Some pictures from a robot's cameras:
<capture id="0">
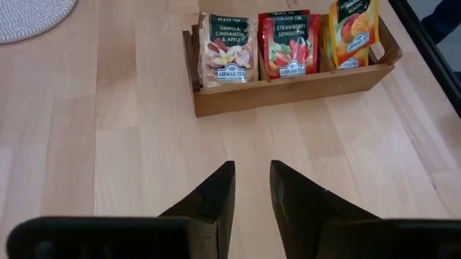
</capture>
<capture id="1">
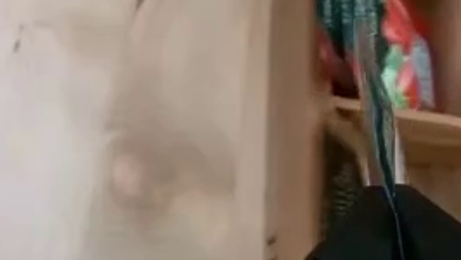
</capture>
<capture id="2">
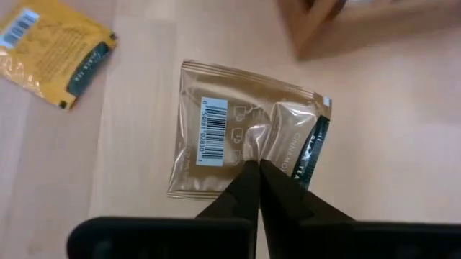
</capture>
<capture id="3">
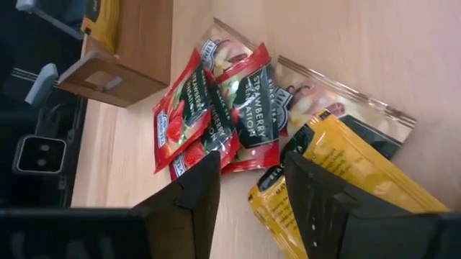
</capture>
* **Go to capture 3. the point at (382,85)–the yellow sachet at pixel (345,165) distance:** 4.2 cm.
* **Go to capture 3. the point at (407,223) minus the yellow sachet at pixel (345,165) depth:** -6.0 cm.
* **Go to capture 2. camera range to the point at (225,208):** 6.2 cm.
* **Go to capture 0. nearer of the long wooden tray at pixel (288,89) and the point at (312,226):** The point at (312,226).
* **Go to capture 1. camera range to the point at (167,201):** 19.2 cm.
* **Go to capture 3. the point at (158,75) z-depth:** 20.4 cm.
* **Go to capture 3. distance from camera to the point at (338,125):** 10.7 cm.
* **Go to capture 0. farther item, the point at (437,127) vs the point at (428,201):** The point at (437,127).
